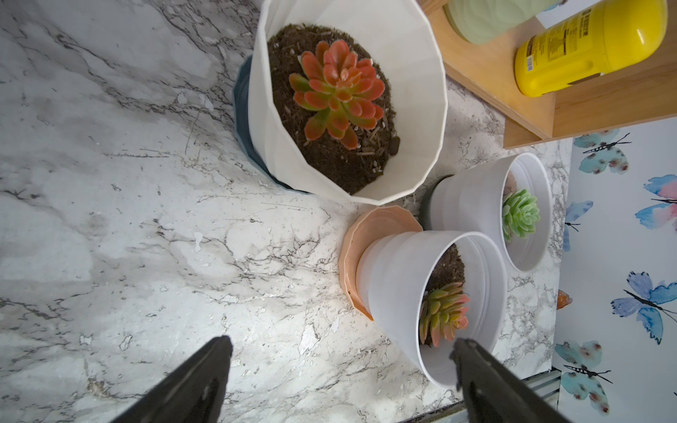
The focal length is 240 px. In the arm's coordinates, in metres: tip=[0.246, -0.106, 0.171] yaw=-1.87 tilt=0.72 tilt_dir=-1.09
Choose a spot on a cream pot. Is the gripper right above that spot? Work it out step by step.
Cream pot: pixel (409, 74)
Going straight down, the gripper lands at: (254, 273)
Gap right in the image ≈ 0.099 m
Gap up in the image ≈ 0.161 m
Image right, in the arm's axes = (cos(yaw), sin(yaw)) = (cos(-1.87), sin(-1.87)) = (-0.295, -0.956)
Image up, in the arm's axes = (-sin(yaw), cos(yaw)) = (0.956, -0.295)
Move = gap right × image right + gap up × image up = 0.099 × (-0.295, -0.956) + 0.161 × (0.956, -0.295) = (0.125, -0.142) m
Target = tip + move = (0.246, -0.106) + (0.125, -0.142) = (0.371, -0.248) m
Distance to move = √(0.125² + (-0.142)²) = 0.189 m
Lined up (within 0.02 m)? 0.189 ≥ 0.02, so no
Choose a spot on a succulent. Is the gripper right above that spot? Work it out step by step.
Succulent: pixel (336, 88)
Going straight down, the gripper lands at: (254, 273)
Gap right in the image ≈ 0.026 m
Gap up in the image ≈ 0.127 m
Image right, in the arm's axes = (cos(yaw), sin(yaw)) = (cos(-1.87), sin(-1.87)) = (-0.295, -0.956)
Image up, in the arm's axes = (-sin(yaw), cos(yaw)) = (0.956, -0.295)
Move = gap right × image right + gap up × image up = 0.026 × (-0.295, -0.956) + 0.127 × (0.956, -0.295) = (0.114, -0.062) m
Target = tip + move = (0.246, -0.106) + (0.114, -0.062) = (0.360, -0.168) m
Distance to move = √(0.114² + (-0.062)²) = 0.130 m
Lined up (within 0.02 m)? 0.130 ≥ 0.02, so no
